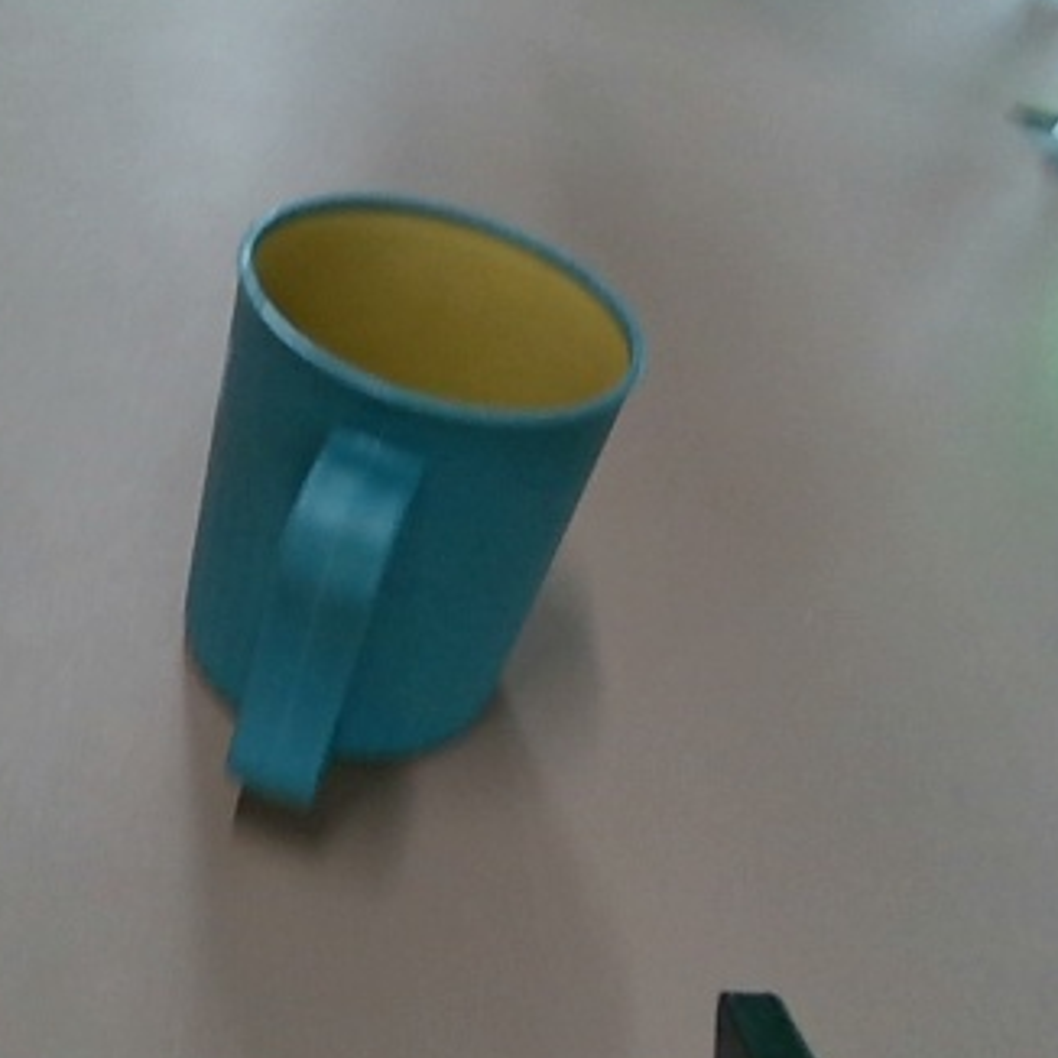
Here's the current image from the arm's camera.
Q: If the handle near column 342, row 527 must end up exactly halfway across the photo, which way does it travel, left or right? Answer in JSON.
A: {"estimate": "right"}
Q: To put the handle dead centre, is aiming the camera a bit more to the left the correct fix? Answer in JSON.
A: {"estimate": "yes"}
